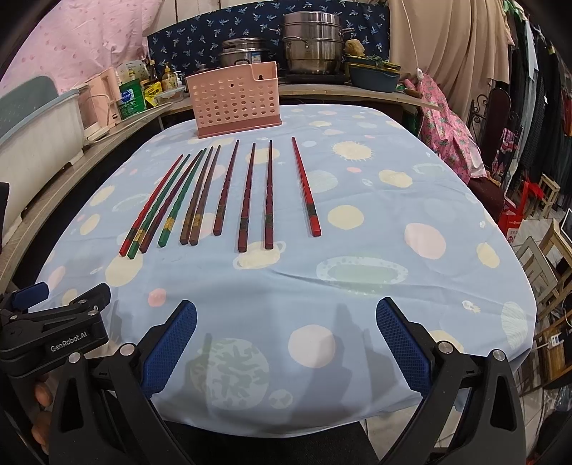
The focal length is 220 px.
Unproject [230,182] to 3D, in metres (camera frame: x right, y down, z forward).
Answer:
(-0.073, -0.073, 0.266)

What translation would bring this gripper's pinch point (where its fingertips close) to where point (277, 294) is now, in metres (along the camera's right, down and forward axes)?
(-0.008, 0.003, 0.028)

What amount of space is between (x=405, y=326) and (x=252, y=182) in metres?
0.234

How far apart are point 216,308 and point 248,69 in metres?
0.418

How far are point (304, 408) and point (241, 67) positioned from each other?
492 mm

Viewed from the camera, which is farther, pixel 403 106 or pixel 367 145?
pixel 403 106

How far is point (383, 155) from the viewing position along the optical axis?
0.991 feet

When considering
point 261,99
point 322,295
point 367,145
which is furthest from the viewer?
point 261,99

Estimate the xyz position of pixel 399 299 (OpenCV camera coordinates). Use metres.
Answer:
(0.082, 0.044, 0.144)

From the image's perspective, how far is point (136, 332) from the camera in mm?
135

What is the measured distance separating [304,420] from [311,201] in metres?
0.193

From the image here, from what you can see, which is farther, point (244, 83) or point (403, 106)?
point (403, 106)

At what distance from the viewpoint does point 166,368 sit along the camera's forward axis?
71mm

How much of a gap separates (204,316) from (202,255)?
0.201 feet

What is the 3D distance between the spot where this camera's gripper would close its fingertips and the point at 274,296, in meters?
0.029

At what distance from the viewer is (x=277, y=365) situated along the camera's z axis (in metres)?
0.120

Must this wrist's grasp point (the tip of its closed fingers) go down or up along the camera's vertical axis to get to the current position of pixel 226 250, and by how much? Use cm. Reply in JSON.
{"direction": "up", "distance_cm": 2.8}

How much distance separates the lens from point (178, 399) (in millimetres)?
102

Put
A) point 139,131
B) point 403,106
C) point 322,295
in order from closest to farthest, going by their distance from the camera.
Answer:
point 322,295
point 139,131
point 403,106

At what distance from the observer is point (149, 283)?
16.8 centimetres

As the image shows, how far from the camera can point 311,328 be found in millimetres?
137

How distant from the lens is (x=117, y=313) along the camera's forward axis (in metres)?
0.146

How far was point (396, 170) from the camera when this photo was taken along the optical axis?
268mm

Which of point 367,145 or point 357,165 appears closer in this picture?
point 357,165

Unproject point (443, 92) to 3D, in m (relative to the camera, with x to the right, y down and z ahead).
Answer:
(0.958, -0.914, 0.875)

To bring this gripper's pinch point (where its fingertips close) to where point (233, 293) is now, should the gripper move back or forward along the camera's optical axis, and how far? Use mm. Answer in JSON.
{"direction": "forward", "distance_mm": 31}

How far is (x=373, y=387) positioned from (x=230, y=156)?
34.6 cm
